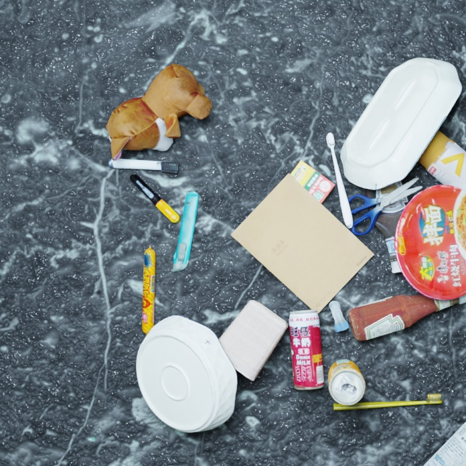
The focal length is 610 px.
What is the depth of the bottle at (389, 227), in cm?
108.9
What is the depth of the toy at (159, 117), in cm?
109.5
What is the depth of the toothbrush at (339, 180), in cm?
110.1
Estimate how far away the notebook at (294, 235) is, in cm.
108.6
